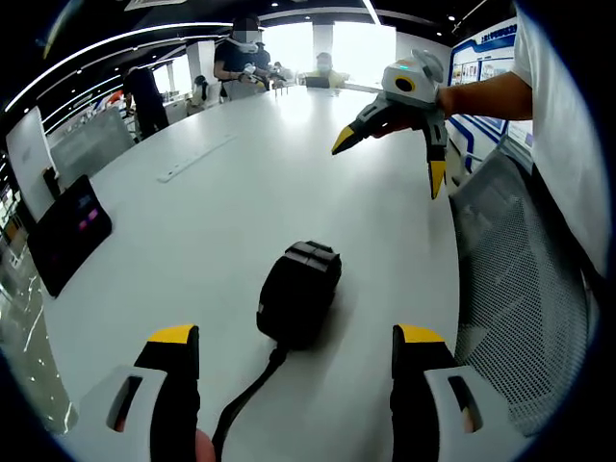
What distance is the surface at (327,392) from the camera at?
0.143 metres

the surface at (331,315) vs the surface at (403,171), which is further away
the surface at (403,171)

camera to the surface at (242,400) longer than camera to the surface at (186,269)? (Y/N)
N

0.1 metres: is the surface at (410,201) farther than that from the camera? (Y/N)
Y

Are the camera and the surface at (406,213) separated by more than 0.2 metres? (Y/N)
Y

